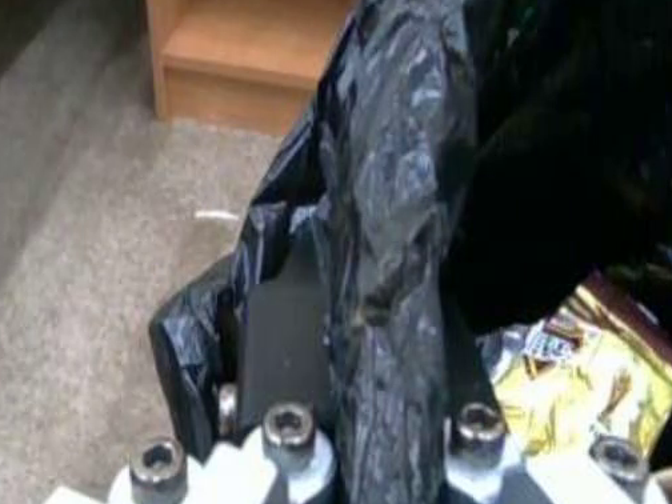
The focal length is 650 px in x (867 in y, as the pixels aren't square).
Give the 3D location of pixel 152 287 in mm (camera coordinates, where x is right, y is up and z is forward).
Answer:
(-176, -25, 606)

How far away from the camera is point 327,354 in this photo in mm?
111

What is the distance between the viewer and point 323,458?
97 mm

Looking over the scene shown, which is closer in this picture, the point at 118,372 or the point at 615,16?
the point at 615,16

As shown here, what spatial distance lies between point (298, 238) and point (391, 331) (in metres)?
0.046

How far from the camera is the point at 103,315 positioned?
58.0cm

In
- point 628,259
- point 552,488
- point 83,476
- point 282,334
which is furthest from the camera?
point 83,476

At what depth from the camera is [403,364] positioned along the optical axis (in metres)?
0.096

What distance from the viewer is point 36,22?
0.894 m

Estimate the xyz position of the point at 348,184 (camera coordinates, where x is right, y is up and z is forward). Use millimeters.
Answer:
(2, 8, 110)

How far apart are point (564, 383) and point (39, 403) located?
1.420 ft

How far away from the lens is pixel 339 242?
0.110 meters

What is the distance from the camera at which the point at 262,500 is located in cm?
8.3

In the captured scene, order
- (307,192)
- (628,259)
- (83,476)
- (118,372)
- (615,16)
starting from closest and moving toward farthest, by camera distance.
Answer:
1. (307,192)
2. (615,16)
3. (628,259)
4. (83,476)
5. (118,372)

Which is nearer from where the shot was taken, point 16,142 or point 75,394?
point 75,394

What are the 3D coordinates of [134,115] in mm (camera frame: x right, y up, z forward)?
(-247, 125, 775)

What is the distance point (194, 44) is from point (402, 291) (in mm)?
699

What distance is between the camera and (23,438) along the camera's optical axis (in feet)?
1.627

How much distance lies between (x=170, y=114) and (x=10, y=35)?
0.947 feet

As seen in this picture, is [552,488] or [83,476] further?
[83,476]

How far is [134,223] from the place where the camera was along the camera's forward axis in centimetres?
65.8

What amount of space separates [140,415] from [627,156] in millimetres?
416

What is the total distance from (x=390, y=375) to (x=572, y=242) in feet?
0.531
